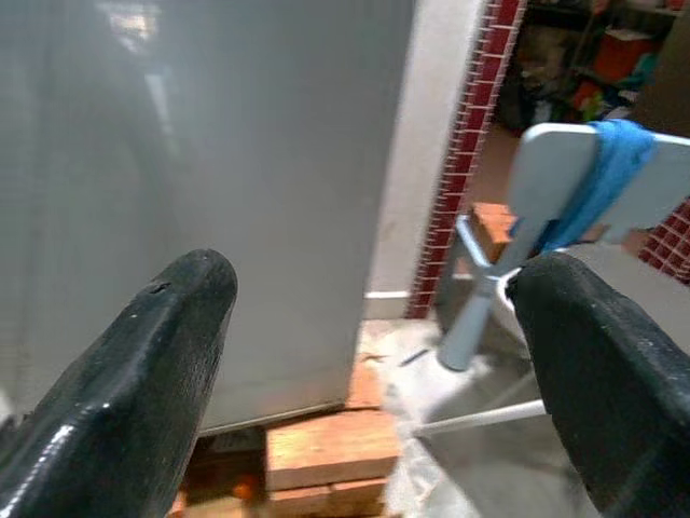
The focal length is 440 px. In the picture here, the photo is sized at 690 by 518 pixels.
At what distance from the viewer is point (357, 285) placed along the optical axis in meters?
0.553

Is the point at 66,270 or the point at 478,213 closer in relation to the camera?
the point at 66,270

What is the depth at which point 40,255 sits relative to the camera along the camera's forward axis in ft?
1.294

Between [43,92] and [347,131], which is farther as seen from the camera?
[347,131]

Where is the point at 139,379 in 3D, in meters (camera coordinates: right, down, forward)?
(-0.028, 0.017, 0.060)

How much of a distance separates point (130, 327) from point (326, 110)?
1.202 ft

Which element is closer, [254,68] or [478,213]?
[254,68]

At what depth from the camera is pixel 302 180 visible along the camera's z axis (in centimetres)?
43.8

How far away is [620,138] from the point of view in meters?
0.735

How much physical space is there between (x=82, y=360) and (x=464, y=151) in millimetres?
1006

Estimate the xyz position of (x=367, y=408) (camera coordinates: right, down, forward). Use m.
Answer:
(0.039, 0.269, 0.759)

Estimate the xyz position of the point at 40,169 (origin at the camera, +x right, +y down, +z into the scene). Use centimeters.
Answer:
(-24.7, -6.8, 35.2)

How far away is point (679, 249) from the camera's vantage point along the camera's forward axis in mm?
1401

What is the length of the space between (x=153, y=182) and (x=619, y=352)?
393mm

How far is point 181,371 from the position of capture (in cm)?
7.2

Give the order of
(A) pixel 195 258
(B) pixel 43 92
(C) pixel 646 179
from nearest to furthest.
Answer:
1. (A) pixel 195 258
2. (B) pixel 43 92
3. (C) pixel 646 179

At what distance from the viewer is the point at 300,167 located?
1.406 feet

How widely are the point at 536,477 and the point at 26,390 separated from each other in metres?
0.932

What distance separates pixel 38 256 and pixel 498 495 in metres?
0.904

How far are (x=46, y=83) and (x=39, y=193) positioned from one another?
0.094m

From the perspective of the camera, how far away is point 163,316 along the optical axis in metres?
0.069

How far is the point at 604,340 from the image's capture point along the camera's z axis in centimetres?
7.1

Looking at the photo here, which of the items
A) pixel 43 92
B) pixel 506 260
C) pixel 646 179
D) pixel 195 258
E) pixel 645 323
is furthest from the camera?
pixel 506 260
